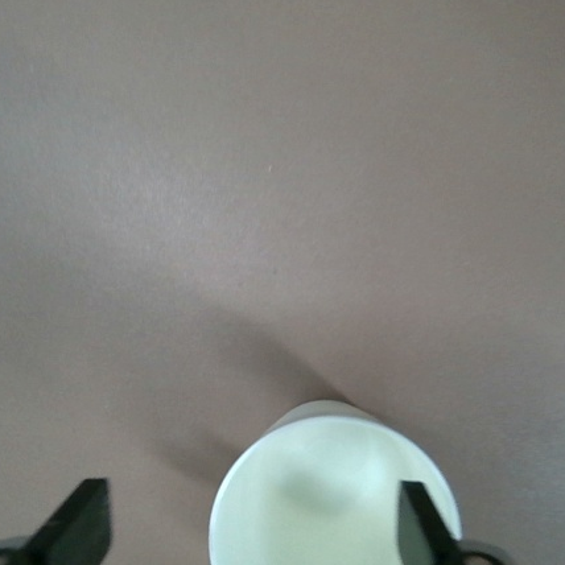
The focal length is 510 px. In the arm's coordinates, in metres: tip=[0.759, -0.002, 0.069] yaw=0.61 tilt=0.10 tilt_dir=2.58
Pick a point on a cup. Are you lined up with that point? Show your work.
Cup: at (314, 523)
Going straight down, the gripper lands at: (268, 453)
Error right in the image ≈ 0.020 m
Error up in the image ≈ -0.030 m
Image right, in the arm's axes = (cos(yaw), sin(yaw)) = (cos(0.61), sin(0.61)) = (0.820, 0.573)
Image up, in the arm's axes = (-sin(yaw), cos(yaw)) = (-0.573, 0.820)
Move = error right * image right + error up * image up = 0.020 * (0.820, 0.573) + (-0.030) * (-0.573, 0.820) = (0.034, -0.013) m
Target = tip + move = (0.759, -0.002) + (0.034, -0.013) = (0.793, -0.015) m
Distance to move = sqrt(0.034^2 + (-0.013)^2) = 0.036 m
Lined up (within 0.02 m)? 0.036 >= 0.02, so no
